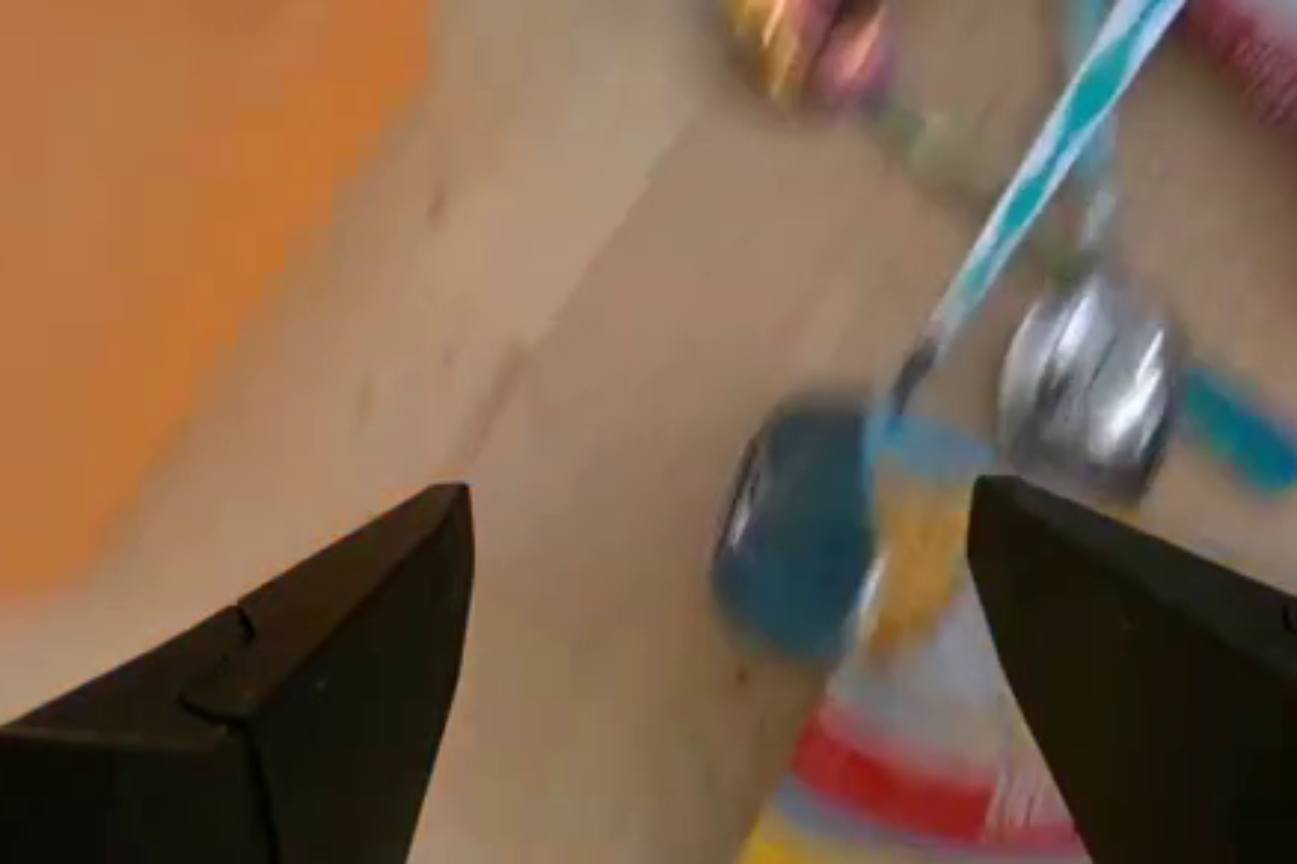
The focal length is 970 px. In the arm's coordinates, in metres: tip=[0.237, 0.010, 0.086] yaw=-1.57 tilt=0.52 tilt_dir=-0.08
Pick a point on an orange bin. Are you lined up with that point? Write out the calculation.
Orange bin: pixel (46, 10)
Spot straight below the gripper: (653, 509)
Gap right in the picture ≈ -0.144 m
Gap up in the picture ≈ 0.116 m
Picture right, in the arm's axes = (cos(yaw), sin(yaw)) = (cos(-1.57), sin(-1.57)) = (0.001, -1.000)
Picture up, in the arm's axes = (-sin(yaw), cos(yaw)) = (1.000, 0.001)
Move = gap right · picture right + gap up · picture up = -0.144 · (0.001, -1.000) + 0.116 · (1.000, 0.001) = (0.116, 0.144) m
New position = tip + move = (0.237, 0.010) + (0.116, 0.144) = (0.353, 0.154) m
Distance to move = √(0.116² + 0.144²) = 0.185 m
Lined up (within 0.02 m)? 0.185 ≥ 0.02, so no
